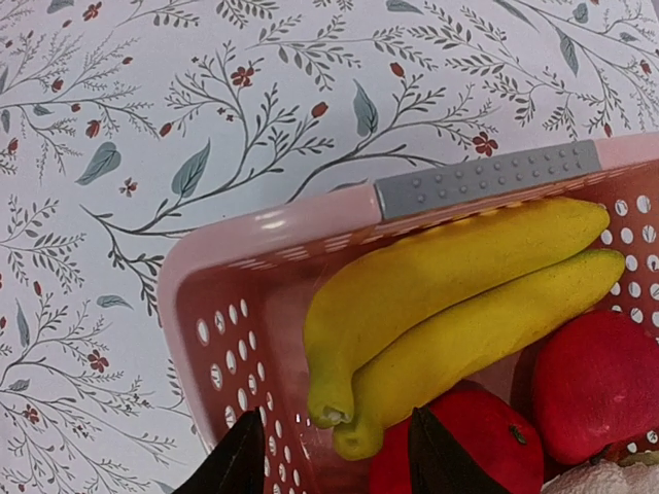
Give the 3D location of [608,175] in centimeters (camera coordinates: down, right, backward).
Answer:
(-2.9, 11.6, -11.3)

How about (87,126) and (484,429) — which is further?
(87,126)

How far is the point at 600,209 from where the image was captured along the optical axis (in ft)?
0.442

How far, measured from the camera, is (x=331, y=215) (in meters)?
0.089

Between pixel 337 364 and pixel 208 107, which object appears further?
pixel 208 107

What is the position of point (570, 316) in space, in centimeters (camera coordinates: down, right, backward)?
(3.4, 11.5, -13.8)

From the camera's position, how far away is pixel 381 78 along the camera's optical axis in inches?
6.91

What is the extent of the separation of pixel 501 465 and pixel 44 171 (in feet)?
0.924

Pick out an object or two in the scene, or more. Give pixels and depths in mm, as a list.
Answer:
- banana [461,295]: 141 mm

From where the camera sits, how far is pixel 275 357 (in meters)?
0.165

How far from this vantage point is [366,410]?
0.115 m

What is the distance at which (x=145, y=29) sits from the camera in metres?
0.172

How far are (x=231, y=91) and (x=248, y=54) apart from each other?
0.025 metres

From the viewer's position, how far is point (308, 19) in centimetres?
17.5

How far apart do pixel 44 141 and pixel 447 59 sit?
10.09 inches

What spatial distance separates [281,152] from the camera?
0.172m

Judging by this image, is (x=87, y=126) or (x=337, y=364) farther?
(x=87, y=126)

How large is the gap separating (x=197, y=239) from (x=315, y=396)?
0.180ft
